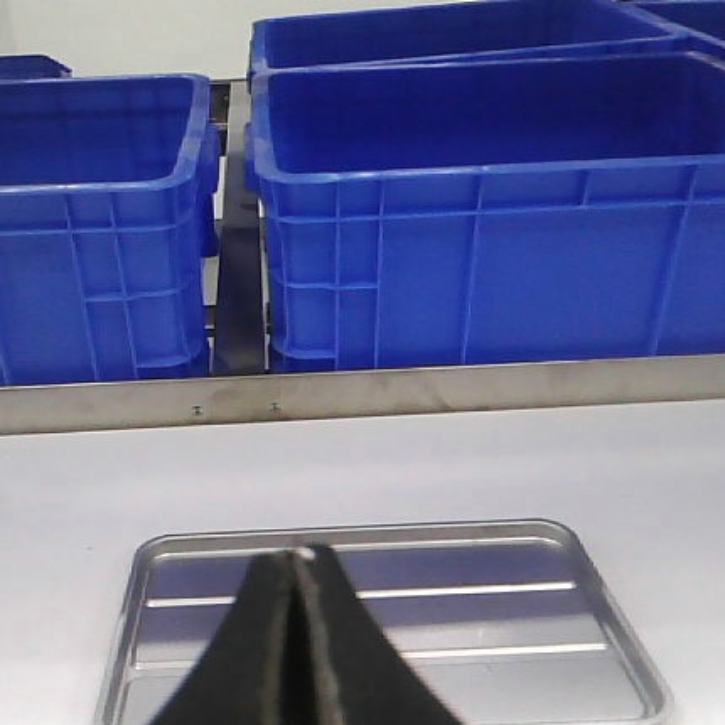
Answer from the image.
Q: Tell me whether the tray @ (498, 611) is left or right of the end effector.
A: Right.
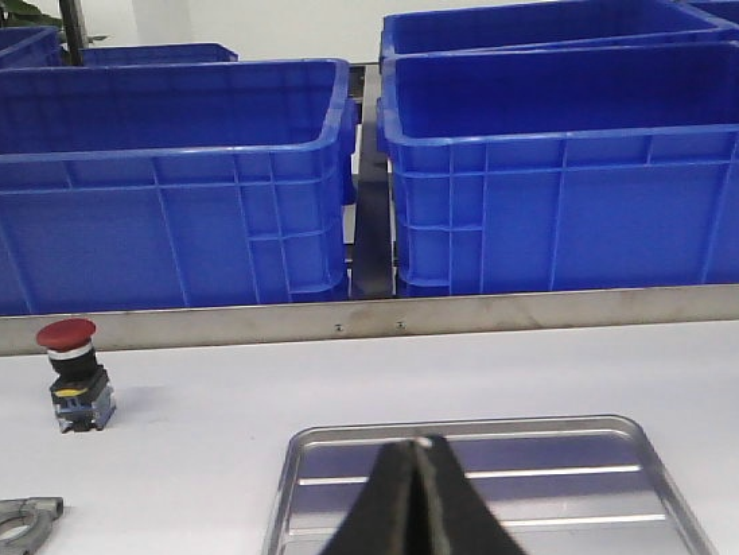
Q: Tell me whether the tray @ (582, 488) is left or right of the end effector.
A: Right.
